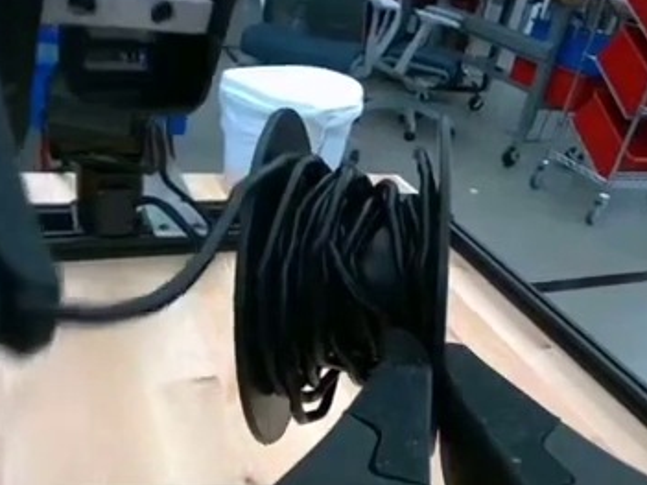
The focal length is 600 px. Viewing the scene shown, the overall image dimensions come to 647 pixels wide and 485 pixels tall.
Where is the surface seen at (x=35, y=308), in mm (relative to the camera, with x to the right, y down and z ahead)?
(-30, 7, 65)

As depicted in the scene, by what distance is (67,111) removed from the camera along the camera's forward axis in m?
0.47

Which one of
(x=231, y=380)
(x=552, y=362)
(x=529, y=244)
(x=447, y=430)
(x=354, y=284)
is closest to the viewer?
(x=447, y=430)

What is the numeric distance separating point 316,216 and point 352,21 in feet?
9.50

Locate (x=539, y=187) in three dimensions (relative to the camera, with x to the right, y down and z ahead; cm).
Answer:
(121.0, -30.9, 324.6)

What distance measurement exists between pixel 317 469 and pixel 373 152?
327.0 cm

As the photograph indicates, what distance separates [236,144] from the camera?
5.768ft

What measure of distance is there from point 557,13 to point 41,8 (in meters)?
3.55

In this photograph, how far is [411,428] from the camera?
69 mm

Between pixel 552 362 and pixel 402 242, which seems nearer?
pixel 402 242

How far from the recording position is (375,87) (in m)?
3.85

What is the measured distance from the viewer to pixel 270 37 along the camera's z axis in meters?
2.63

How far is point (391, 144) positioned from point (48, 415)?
316.3 cm

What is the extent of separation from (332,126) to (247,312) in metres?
1.66

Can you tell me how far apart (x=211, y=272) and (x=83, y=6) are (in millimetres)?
433

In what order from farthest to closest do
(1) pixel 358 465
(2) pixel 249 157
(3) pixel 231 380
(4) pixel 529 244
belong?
(4) pixel 529 244, (2) pixel 249 157, (3) pixel 231 380, (1) pixel 358 465

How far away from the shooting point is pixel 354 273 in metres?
0.12

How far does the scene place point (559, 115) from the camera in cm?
345.5

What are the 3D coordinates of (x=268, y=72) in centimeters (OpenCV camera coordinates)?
(-16.1, -50.7, 182.5)

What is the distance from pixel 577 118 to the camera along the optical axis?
122.48 inches

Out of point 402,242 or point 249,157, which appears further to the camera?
point 249,157

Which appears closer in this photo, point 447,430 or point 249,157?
point 447,430

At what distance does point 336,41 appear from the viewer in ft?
9.21
